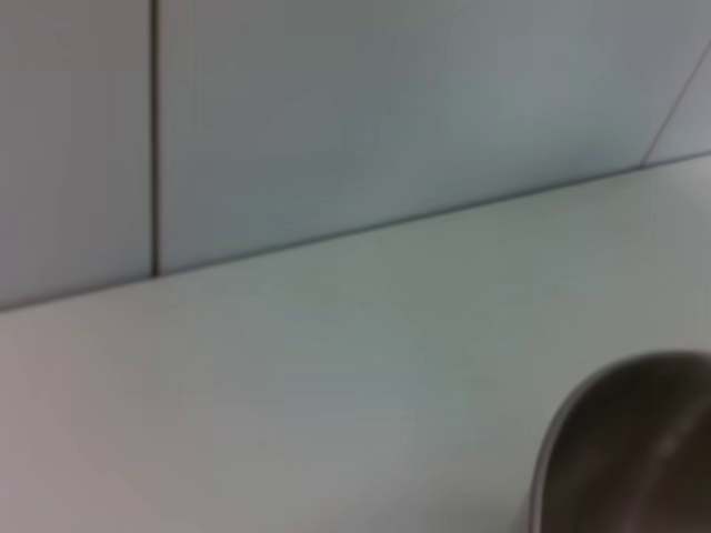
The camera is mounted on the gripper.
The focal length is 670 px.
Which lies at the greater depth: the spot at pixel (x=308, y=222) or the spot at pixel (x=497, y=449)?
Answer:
spot at pixel (x=308, y=222)
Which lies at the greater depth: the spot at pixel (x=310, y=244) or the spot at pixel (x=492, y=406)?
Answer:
spot at pixel (x=310, y=244)
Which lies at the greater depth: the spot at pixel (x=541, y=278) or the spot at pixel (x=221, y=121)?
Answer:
spot at pixel (x=541, y=278)
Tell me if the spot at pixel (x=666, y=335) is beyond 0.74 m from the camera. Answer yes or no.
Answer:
no
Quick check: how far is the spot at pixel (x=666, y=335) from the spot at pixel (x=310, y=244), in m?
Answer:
0.214
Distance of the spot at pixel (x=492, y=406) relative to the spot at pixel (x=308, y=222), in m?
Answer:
0.145
